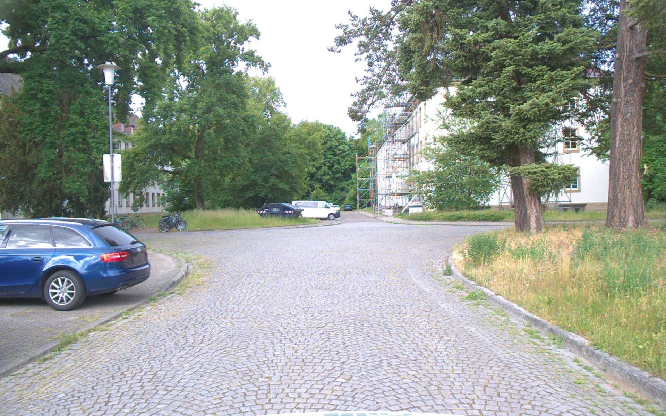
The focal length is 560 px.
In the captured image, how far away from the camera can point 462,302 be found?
9288mm

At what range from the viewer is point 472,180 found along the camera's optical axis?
4397cm

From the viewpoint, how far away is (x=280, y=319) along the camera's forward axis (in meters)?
7.89

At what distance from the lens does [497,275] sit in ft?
35.8

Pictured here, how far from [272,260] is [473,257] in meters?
6.53

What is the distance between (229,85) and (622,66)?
52247 mm

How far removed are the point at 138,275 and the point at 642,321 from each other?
7776 millimetres

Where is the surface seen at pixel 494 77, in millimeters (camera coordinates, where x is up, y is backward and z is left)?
(3573, -16529, -4612)

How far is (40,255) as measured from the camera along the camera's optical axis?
9.08m

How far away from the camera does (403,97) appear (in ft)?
71.3

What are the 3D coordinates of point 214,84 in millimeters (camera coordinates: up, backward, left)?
(12192, -59784, 13188)

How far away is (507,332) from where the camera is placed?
23.0 feet

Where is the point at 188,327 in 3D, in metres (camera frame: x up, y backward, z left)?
(-1.58, -7.53, 2.01)

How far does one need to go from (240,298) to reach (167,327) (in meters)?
2.39

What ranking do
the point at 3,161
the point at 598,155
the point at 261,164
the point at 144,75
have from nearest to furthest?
the point at 598,155, the point at 144,75, the point at 3,161, the point at 261,164

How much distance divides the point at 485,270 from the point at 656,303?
5182 millimetres

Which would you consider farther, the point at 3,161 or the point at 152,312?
the point at 3,161

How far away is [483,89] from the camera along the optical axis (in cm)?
1620

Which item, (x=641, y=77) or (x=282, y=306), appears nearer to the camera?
(x=282, y=306)

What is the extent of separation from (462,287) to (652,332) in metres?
5.19

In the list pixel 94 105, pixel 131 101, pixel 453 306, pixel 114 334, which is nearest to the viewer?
pixel 114 334

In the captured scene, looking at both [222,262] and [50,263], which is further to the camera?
[222,262]

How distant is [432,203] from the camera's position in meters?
46.9
